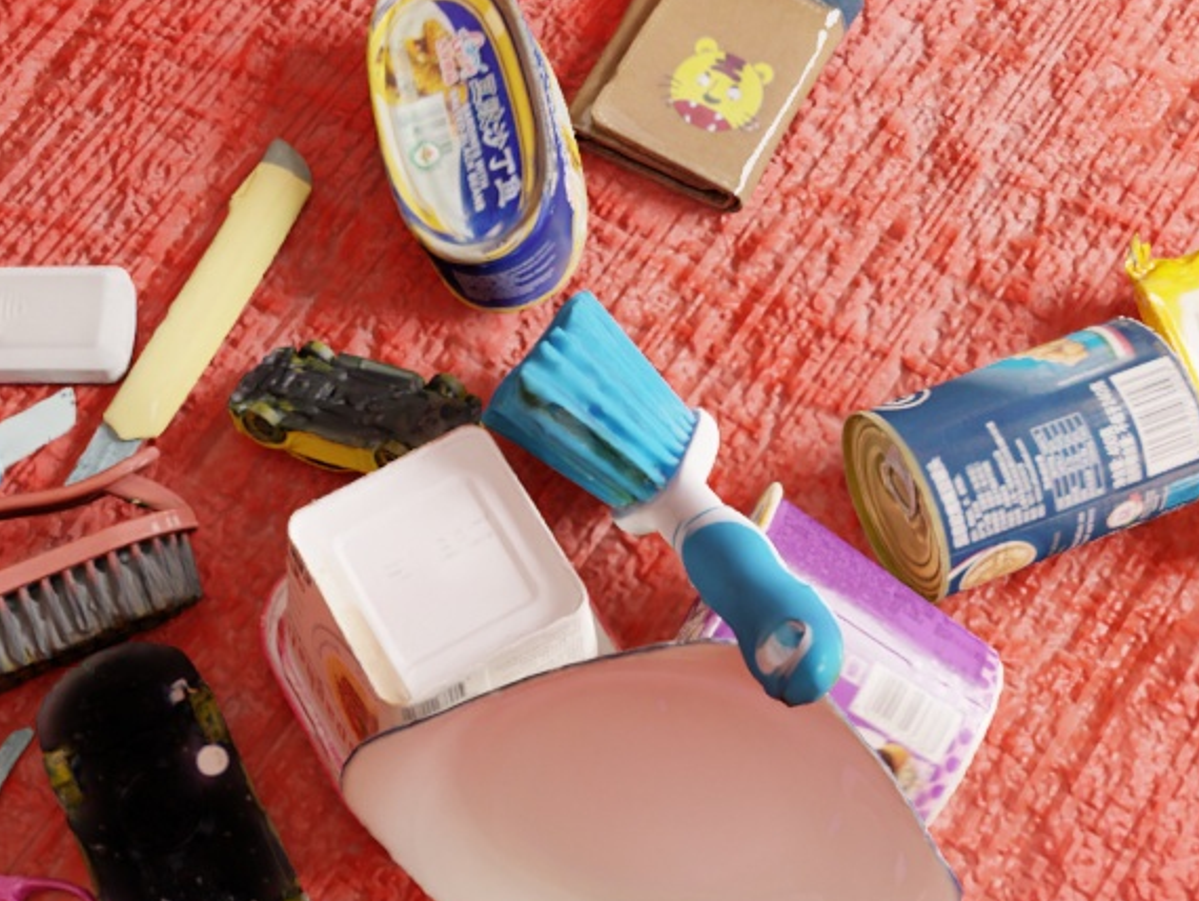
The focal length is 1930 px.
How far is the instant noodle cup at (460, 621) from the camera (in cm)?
67.2
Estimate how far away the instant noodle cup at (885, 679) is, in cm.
66.9
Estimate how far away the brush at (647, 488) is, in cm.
61.0
